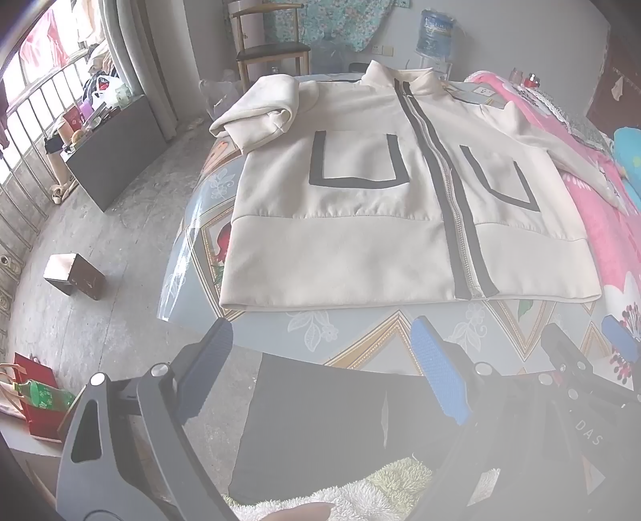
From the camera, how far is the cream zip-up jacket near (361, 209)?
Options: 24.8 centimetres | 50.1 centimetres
24.8 centimetres
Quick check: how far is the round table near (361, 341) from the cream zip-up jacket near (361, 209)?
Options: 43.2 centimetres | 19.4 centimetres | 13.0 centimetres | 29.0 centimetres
13.0 centimetres
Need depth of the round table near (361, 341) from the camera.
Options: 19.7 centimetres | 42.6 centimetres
19.7 centimetres
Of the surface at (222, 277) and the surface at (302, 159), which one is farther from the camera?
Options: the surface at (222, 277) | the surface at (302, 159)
the surface at (302, 159)
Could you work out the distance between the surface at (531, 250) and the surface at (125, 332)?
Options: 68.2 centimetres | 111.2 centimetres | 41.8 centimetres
111.2 centimetres
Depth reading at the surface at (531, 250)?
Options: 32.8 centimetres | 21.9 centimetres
21.9 centimetres
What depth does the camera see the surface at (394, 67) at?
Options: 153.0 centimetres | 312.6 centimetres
153.0 centimetres
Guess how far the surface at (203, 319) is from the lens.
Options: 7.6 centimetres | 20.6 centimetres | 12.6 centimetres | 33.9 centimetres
20.6 centimetres
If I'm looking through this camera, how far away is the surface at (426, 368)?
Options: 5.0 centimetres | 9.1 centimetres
9.1 centimetres
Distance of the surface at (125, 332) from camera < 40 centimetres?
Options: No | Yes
No
